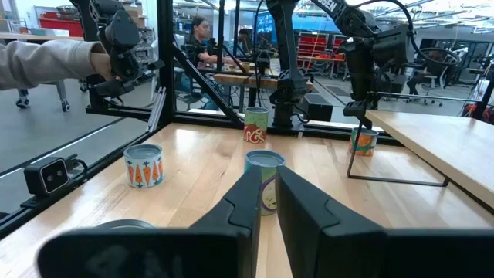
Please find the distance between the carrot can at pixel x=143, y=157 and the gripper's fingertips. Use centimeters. about 37 centimeters
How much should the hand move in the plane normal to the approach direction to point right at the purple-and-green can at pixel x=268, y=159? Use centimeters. 2 centimeters to the right; 11 centimeters down
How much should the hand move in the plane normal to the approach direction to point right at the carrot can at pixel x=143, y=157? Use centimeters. 19 centimeters to the left; 13 centimeters down
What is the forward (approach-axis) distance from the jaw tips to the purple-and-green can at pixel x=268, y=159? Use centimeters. about 26 centimeters
